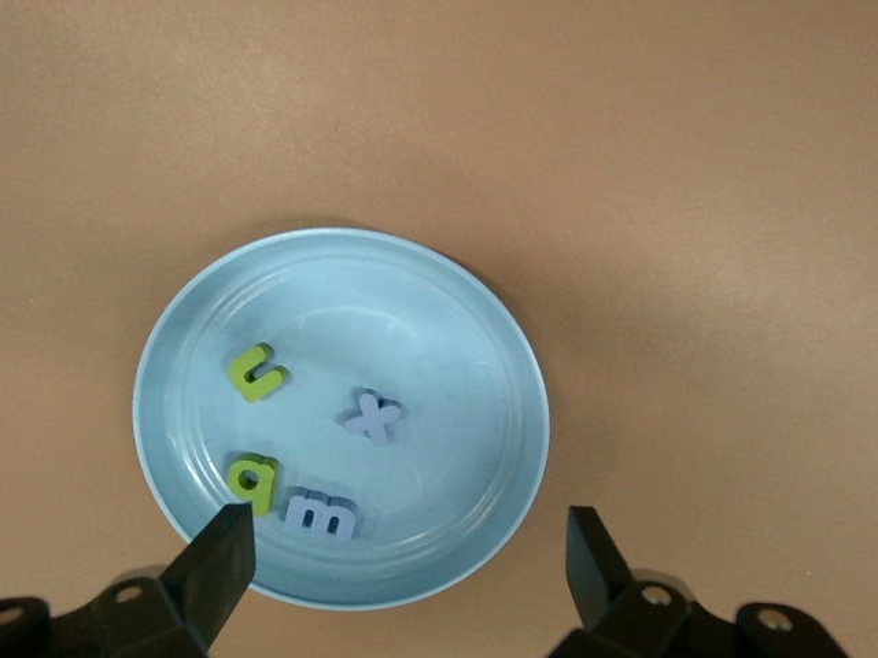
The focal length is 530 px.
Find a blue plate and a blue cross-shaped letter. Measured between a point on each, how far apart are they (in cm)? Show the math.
Blue plate: at (361, 311), depth ~ 26.5 cm
Blue cross-shaped letter: at (376, 417), depth ~ 27.2 cm
Offset across the image ~ 5.4 cm
Depth offset = 27.2 - 26.5 = 0.7 cm
Total distance = sqrt(offset across the image**2 + depth offset**2) = sqrt(5.4**2 + 0.7**2) = 5.4 cm
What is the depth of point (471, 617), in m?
0.319
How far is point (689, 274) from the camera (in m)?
0.270
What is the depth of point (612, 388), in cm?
28.4
